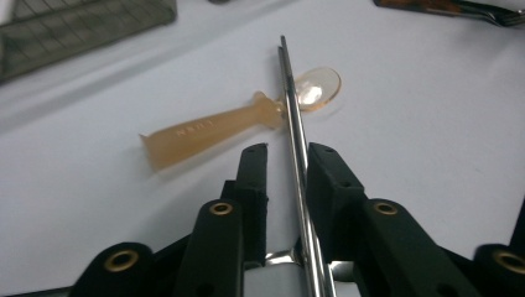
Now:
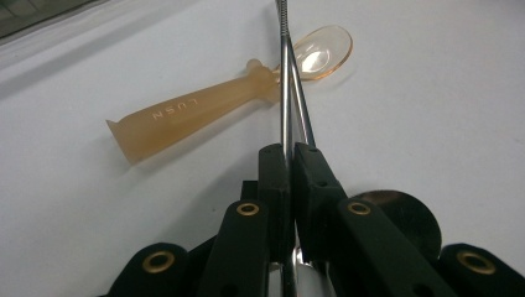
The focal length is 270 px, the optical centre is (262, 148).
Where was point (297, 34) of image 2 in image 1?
[296, 72]
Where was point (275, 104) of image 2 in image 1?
[275, 129]
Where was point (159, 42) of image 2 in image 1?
[179, 73]
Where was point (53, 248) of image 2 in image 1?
[87, 237]
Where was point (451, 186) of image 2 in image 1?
[421, 204]
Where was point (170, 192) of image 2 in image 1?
[185, 197]
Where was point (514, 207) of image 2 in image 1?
[473, 225]
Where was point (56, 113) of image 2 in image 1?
[92, 126]
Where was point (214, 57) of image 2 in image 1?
[226, 88]
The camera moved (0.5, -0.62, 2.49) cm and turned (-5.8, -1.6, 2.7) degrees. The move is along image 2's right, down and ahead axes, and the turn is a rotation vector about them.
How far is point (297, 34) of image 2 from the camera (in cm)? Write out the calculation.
Match in image 1: (296, 72)
Lens distortion: small
Corrected for the turn = (296, 72) rotated by (5.8, 1.6, -2.7) degrees = (301, 39)
Parallax in y = 39 - 34 = 5 px, too small to triangulate
Depth ≈ 17.0 cm
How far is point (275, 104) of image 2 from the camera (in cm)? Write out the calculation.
Match in image 1: (275, 129)
Lens distortion: small
Corrected for the turn = (275, 129) rotated by (5.8, 1.6, -2.7) degrees = (281, 100)
Parallax in x = 281 - 275 = 6 px, too small to triangulate
Depth ≈ 14.1 cm
